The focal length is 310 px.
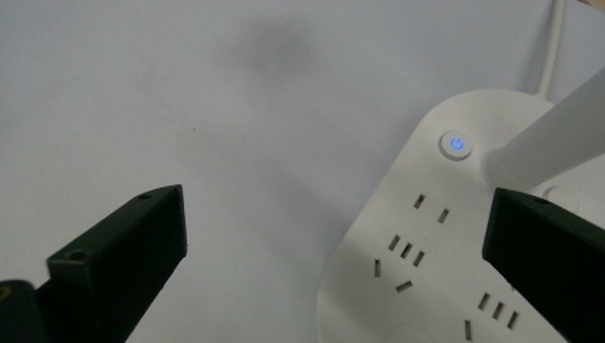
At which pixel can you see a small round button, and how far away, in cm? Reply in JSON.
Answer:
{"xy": [455, 143], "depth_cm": 16.0}

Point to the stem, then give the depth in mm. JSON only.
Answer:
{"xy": [557, 136], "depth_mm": 112}

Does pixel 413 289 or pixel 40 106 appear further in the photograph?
pixel 40 106

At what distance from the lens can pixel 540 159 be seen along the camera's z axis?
0.123 meters

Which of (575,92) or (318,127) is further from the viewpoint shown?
(318,127)

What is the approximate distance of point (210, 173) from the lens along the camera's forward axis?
0.652 feet

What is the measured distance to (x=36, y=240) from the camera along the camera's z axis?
0.195m

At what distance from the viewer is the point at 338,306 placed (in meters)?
0.138

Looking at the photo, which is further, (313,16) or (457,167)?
(313,16)

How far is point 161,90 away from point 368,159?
15.5cm

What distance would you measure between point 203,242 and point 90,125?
0.125m

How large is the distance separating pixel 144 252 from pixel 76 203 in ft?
0.557

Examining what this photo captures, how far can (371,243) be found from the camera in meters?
0.147

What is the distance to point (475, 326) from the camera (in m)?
0.131

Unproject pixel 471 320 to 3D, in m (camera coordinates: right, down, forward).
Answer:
(0.073, 0.064, 0.132)

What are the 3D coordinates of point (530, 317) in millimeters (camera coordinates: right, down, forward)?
(96, 62, 130)

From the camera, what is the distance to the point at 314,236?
17.9 centimetres

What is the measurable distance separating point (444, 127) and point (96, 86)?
244mm

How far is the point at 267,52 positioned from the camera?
0.745 feet
